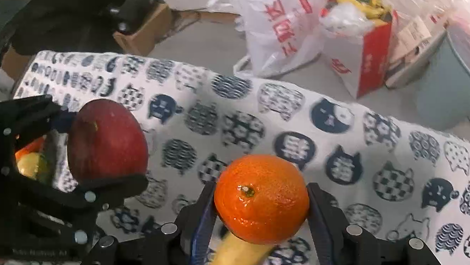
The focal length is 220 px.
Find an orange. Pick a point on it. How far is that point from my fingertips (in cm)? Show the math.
Where the fingertips would meet: pixel (262, 194), depth ≈ 12.9 cm
Orange: pixel (261, 194), depth ≈ 8.8 cm
Ahead = object depth - fingertip depth = 8.8 - 12.9 = -4.1 cm
Right of the fingertips ≈ -0.1 cm
Down from the fingertips ≈ -1.1 cm
Total distance = sqrt(ahead^2 + right^2 + down^2) = sqrt((-4.1)^2 + (-0.1)^2 + (-1.1)^2) = 4.2 cm
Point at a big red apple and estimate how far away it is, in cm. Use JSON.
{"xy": [106, 138], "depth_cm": 11.4}
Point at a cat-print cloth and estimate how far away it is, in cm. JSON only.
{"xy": [401, 180], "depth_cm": 16.3}
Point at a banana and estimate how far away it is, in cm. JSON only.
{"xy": [235, 260], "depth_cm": 15.2}
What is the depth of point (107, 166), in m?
0.11
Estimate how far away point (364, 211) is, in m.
0.17
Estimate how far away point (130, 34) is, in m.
0.71
